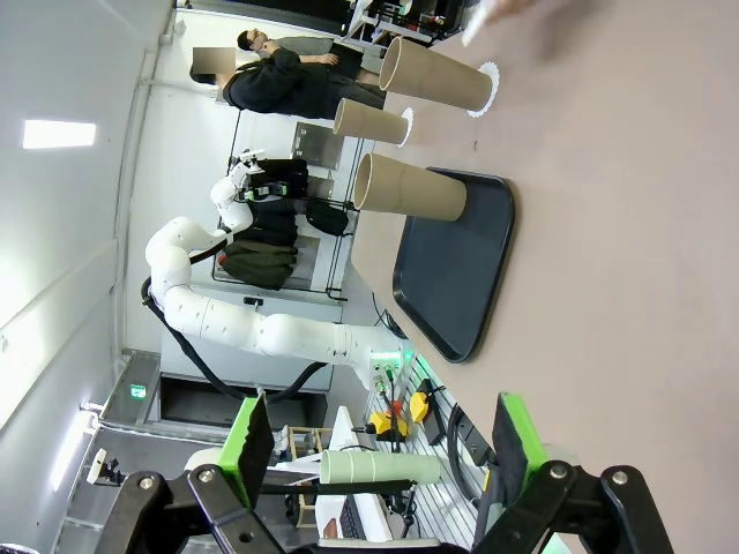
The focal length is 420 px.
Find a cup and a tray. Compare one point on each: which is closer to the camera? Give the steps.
Cup: pixel (390, 185), depth ≈ 56.8 cm
Tray: pixel (447, 271), depth ≈ 64.8 cm
Comparison: 56.8 < 64.8
Closer: cup
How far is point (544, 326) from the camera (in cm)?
42.3
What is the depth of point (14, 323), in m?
1.799
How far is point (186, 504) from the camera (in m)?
0.088
